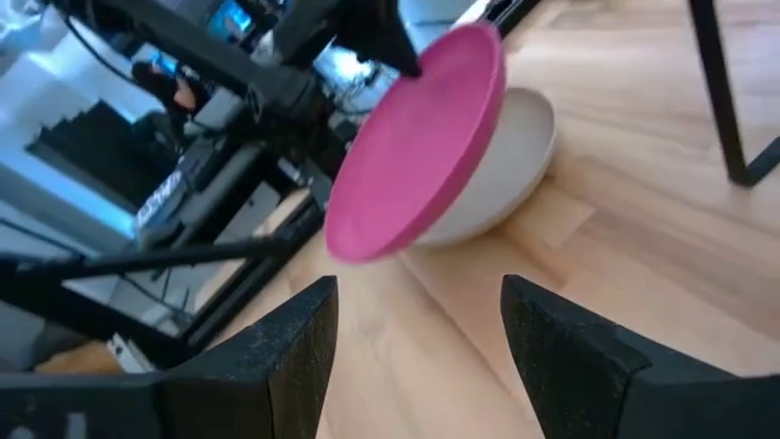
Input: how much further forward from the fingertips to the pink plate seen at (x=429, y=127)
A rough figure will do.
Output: 225 mm
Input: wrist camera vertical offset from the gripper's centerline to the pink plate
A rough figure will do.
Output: up 16 mm
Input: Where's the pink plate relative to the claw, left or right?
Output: right
